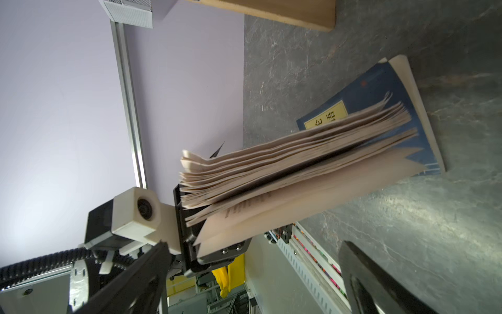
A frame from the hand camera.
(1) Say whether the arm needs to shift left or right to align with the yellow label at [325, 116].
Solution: For the yellow label at [325, 116], it's right.
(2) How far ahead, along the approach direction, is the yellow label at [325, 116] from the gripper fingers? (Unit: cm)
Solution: Approximately 23.4 centimetres.
